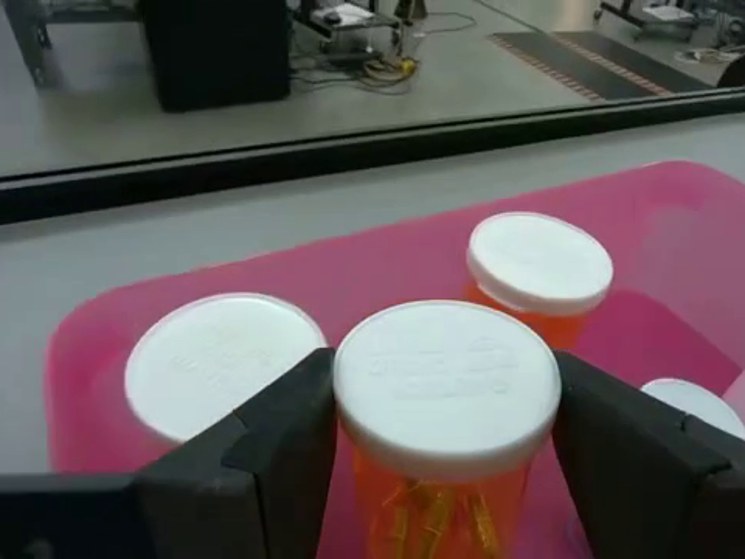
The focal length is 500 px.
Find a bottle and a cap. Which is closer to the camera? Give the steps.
Bottle: at (540, 266), depth ≈ 15.7 cm
Cap: at (447, 371), depth ≈ 9.7 cm
Comparison: 9.7 < 15.7
Answer: cap
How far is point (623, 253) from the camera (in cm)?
24.7
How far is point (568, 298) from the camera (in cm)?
14.8
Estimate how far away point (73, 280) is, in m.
0.226
